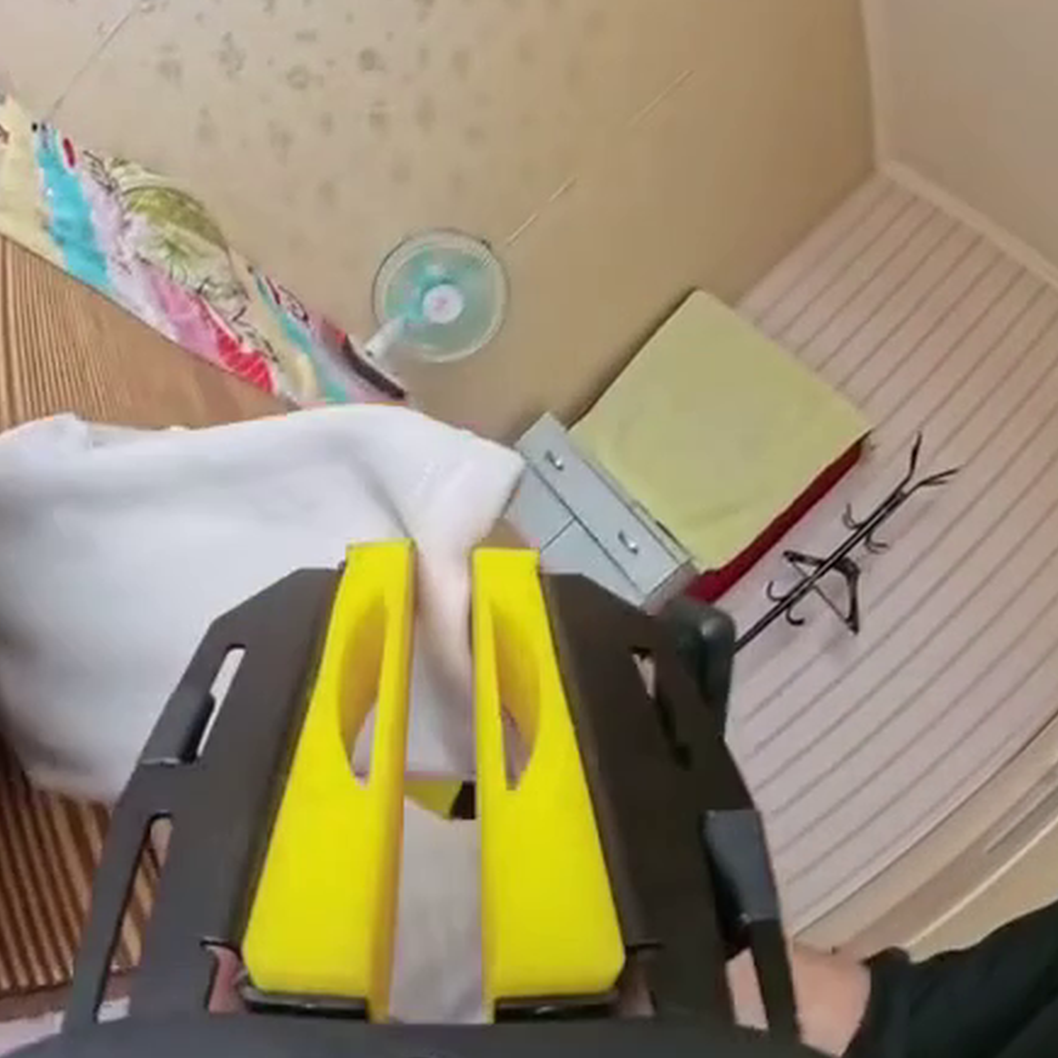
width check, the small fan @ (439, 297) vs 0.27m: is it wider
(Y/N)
Y
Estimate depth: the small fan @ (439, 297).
1.71m
